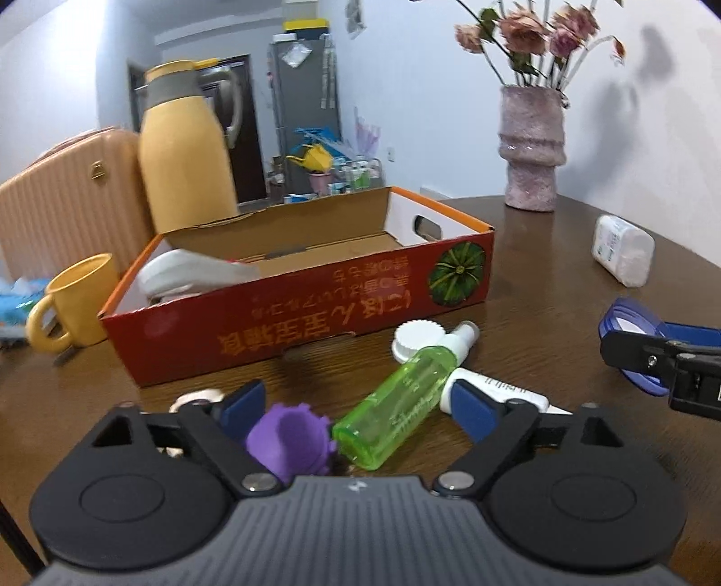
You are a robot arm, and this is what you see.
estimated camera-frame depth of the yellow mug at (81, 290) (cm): 27
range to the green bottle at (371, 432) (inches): 6
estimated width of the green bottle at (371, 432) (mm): 30
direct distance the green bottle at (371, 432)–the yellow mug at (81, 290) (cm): 33
